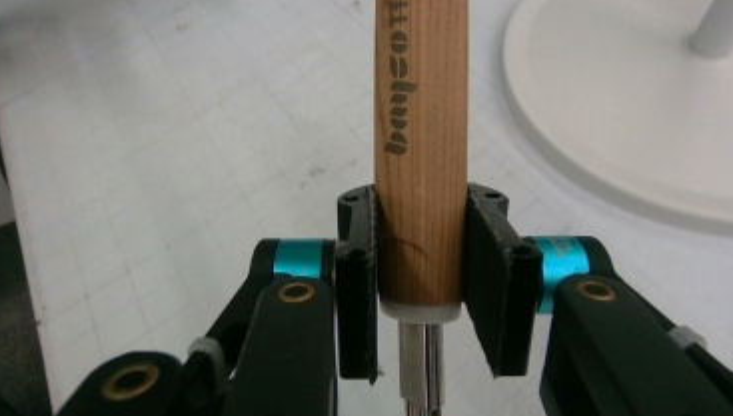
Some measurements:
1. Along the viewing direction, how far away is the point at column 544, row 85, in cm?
Measured from the camera, the point at column 544, row 85 is 22.4 cm away.
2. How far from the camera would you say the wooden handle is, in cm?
The distance from the camera to the wooden handle is 8.7 cm.
